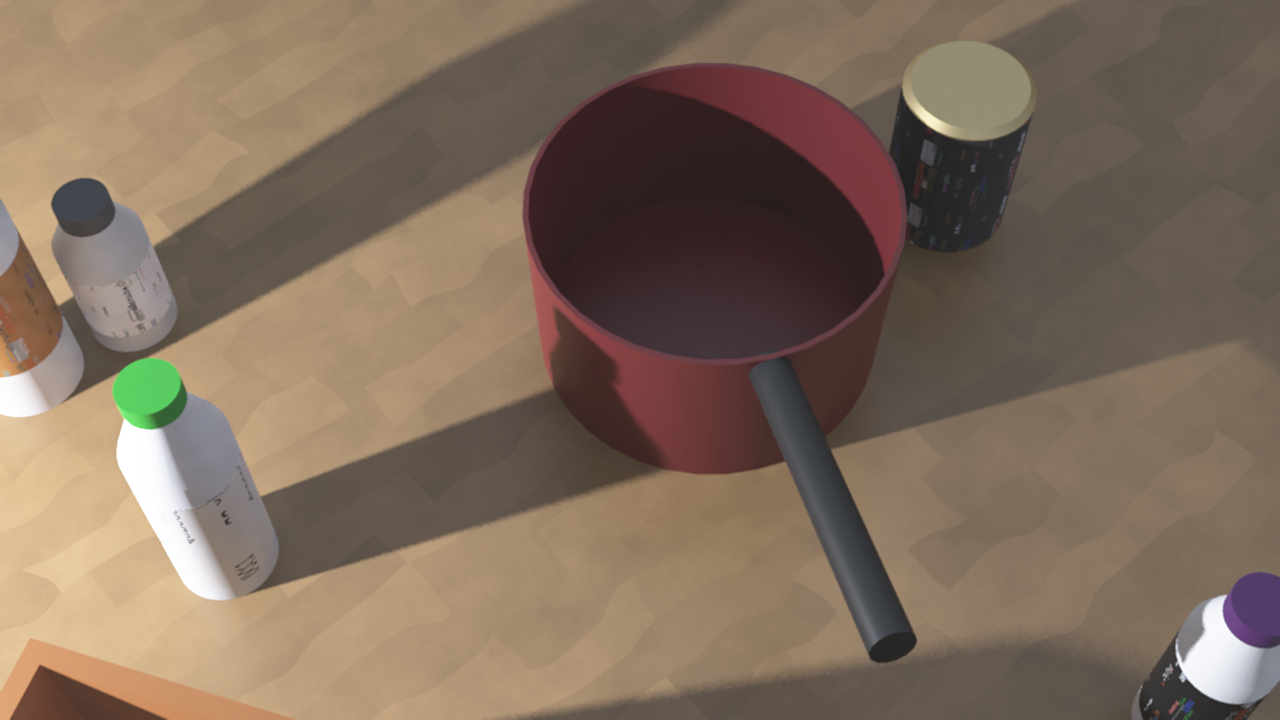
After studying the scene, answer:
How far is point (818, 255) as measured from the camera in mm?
963

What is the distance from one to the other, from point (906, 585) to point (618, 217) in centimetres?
28.6

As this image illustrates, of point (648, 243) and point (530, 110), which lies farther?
point (530, 110)

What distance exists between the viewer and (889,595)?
69.4 cm

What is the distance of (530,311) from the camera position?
3.108 feet

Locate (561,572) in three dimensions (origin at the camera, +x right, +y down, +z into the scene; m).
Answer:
(-0.041, 0.112, 0.855)

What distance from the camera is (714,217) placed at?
3.214ft

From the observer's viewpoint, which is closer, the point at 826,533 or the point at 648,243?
the point at 826,533

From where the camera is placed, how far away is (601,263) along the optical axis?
0.961 metres

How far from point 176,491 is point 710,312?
1.086 feet

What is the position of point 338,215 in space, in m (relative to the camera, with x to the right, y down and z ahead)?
(-0.184, -0.088, 0.987)

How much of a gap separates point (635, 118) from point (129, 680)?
1.410 ft

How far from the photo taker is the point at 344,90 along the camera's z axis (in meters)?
1.043

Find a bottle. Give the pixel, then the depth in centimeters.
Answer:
(193,482), 75.1 centimeters

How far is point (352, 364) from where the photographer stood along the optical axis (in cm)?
92.8

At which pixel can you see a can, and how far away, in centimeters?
[960, 142], 88.2 centimeters

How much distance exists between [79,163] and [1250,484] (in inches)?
28.32

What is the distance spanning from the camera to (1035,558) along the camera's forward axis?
0.858 m

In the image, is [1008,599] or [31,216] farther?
[31,216]
